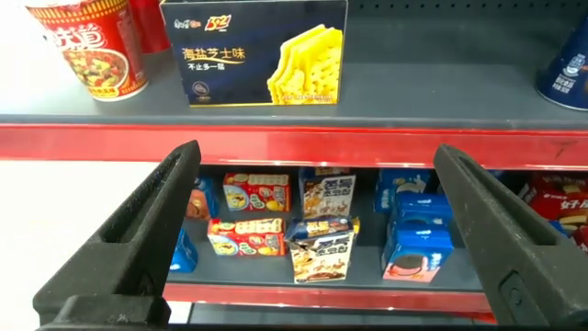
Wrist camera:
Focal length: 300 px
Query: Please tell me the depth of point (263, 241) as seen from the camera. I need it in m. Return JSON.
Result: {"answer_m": 0.599}
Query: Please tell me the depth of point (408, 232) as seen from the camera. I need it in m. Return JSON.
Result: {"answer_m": 0.522}
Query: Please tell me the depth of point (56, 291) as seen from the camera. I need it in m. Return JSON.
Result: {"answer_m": 0.066}
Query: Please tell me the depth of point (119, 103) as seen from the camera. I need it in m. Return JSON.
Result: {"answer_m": 0.340}
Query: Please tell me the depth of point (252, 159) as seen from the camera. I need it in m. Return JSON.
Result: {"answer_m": 0.320}
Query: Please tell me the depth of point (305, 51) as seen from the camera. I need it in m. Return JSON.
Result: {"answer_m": 0.278}
